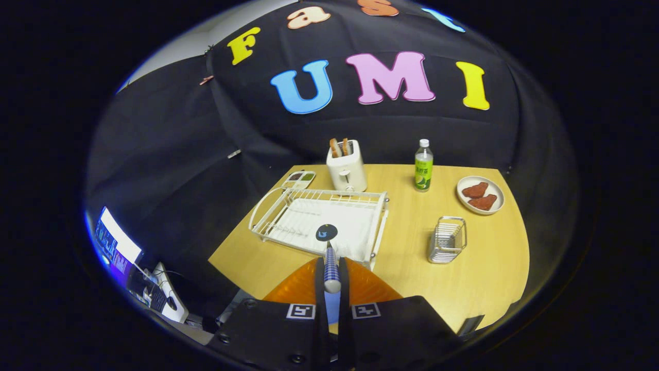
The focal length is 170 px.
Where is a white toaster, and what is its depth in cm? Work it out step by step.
Location: (347, 167)
Edge pixels: (329, 172), (363, 163)
Size in pixels = √((363 − 329)² + (172 − 163)²) = 35 px
Real size ≈ 12.4 cm
Depth = focal length × real size / size in pixels = 170 × 12.4 / 35 = 60.2 cm
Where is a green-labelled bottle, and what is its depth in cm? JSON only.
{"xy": [423, 166], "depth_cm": 49.9}
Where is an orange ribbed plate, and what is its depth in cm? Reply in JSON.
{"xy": [293, 286], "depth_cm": 9.0}
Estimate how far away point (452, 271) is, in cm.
30.5
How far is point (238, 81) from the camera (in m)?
0.670
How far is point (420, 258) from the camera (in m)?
0.372
